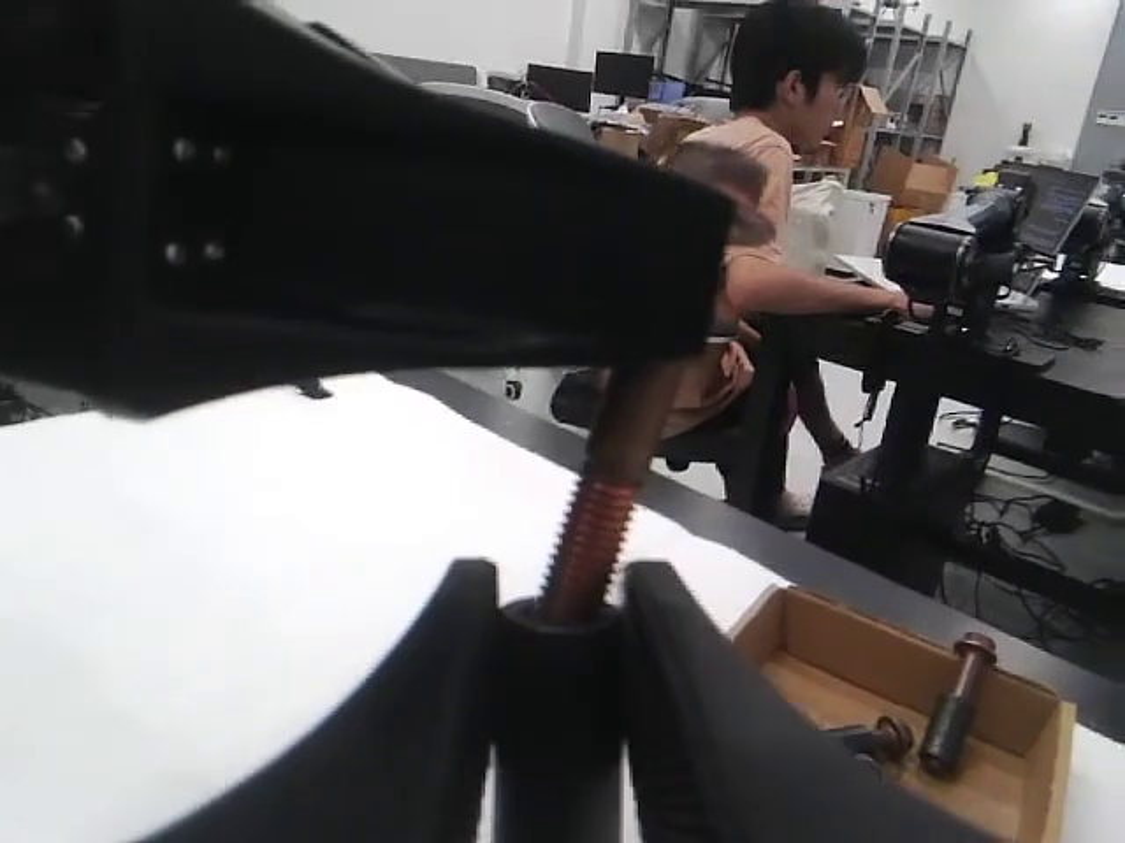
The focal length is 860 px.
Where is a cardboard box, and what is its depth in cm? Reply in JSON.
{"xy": [923, 183], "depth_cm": 527.1}
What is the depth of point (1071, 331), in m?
1.55
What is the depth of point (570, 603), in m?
0.11
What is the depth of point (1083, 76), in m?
4.72
